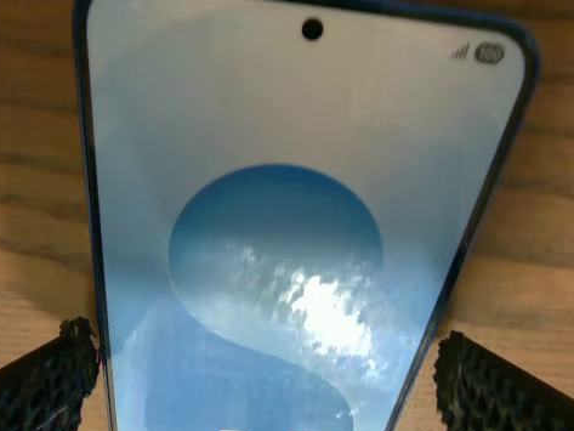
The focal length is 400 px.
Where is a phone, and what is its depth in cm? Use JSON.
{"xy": [300, 123], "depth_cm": 7.0}
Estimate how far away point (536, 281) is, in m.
0.092
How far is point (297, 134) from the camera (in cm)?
7.1
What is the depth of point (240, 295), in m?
0.086
